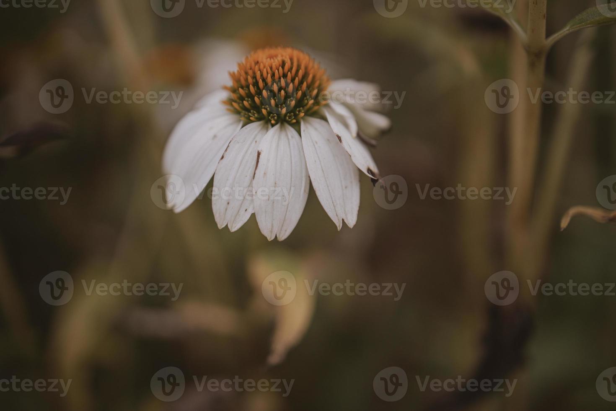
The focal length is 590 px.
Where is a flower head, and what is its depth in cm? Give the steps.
Pixel: (275, 144)
Endpoints: (166, 171), (386, 118)
Size in the image = √((386 − 166)² + (171 − 118)²) = 226 px
Real size ≈ 6.8 cm
Distance from the camera = focal length × real size / size in the image = 590 × 6.8 / 226 = 17.8 cm
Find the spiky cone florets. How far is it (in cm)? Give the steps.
Pixel: (278, 86)
Endpoints: (226, 89), (328, 79)
Size in the image = √((328 − 226)² + (89 − 79)²) = 102 px
Real size ≈ 3.3 cm
Distance from the camera = focal length × real size / size in the image = 590 × 3.3 / 102 = 19.1 cm
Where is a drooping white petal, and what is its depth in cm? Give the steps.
Pixel: (280, 182)
Endpoints: (278, 239), (283, 123)
Size in the image = √((283 − 278)² + (239 − 123)²) = 116 px
Real size ≈ 3.3 cm
Distance from the camera = focal length × real size / size in the image = 590 × 3.3 / 116 = 16.8 cm
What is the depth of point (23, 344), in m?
0.269
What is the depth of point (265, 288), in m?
0.224
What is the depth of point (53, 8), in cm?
25.2
